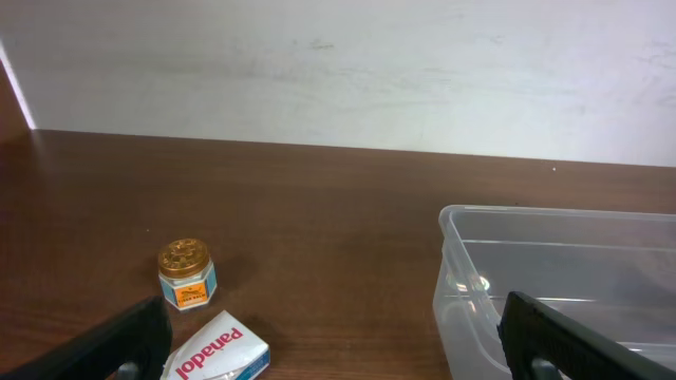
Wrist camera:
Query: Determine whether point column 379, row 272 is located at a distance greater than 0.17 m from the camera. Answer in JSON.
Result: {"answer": true}
